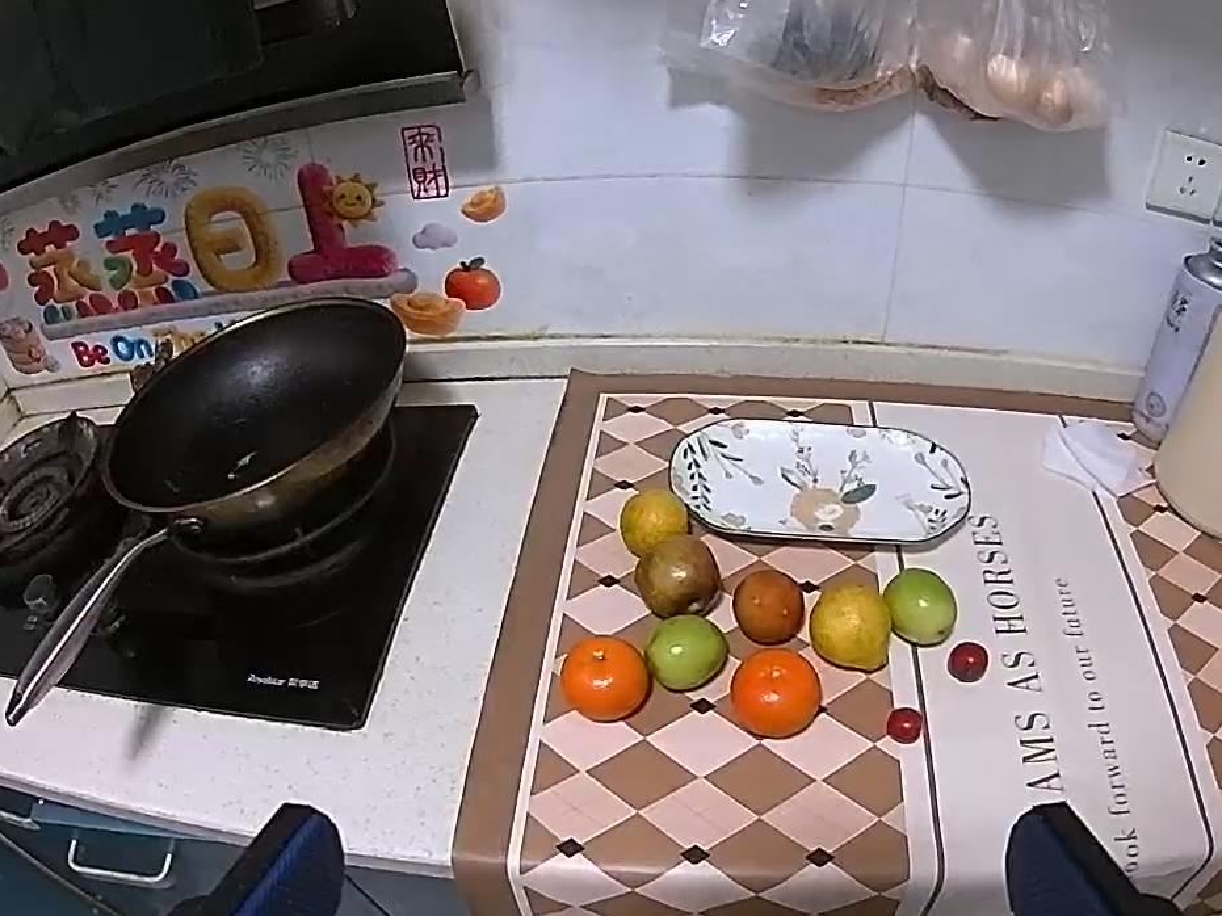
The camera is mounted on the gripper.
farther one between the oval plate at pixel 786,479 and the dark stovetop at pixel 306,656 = oval plate
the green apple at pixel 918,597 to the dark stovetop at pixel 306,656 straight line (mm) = 500
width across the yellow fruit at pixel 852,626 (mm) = 62
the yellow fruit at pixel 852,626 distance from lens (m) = 0.583
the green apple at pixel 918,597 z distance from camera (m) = 0.605
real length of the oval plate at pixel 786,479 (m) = 0.281
